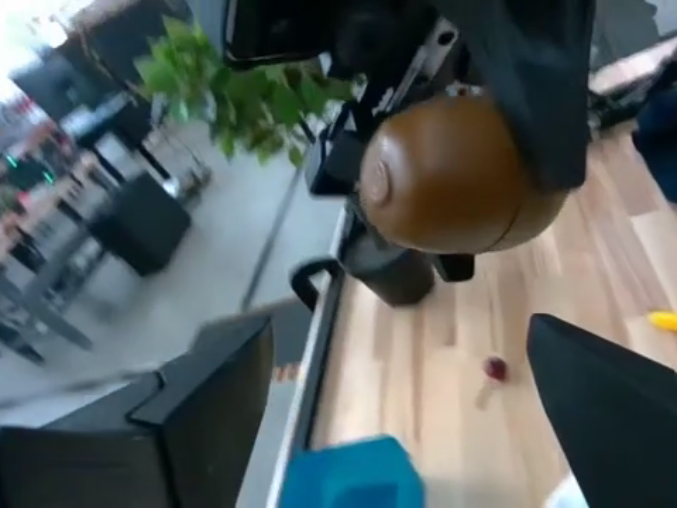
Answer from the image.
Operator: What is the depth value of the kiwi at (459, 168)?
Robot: 5 in
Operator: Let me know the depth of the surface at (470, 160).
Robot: 5 in
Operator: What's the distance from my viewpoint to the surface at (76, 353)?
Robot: 132 in
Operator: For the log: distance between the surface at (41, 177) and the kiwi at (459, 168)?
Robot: 164 in
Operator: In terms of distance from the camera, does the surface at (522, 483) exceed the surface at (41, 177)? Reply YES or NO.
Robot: NO
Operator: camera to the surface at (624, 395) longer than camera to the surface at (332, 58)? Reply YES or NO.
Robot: NO
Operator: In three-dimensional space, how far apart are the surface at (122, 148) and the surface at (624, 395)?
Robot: 171 in
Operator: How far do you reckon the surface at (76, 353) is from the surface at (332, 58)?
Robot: 147 in
